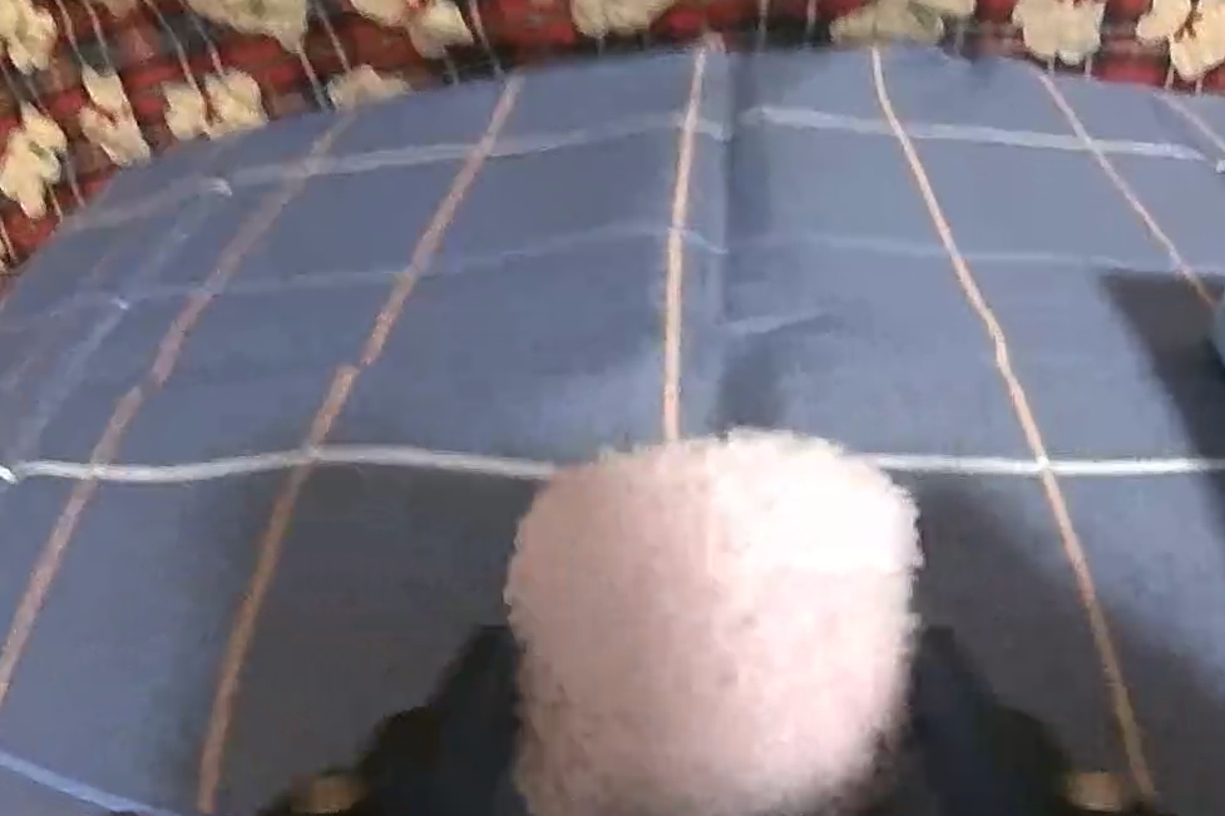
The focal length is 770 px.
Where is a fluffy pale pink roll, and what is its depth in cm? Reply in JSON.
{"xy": [707, 599], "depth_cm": 10.6}
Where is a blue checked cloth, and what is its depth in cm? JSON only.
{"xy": [206, 503], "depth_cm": 16.8}
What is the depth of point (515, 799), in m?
0.120
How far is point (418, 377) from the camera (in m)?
0.195
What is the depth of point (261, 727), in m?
0.128
